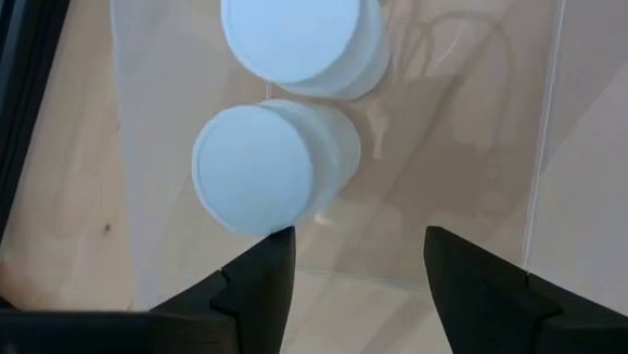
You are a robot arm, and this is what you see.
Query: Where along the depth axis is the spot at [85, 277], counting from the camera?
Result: About 217 mm.
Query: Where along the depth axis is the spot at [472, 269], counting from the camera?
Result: About 74 mm.
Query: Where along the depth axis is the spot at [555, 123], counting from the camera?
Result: About 143 mm.
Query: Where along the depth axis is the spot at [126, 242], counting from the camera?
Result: About 205 mm.
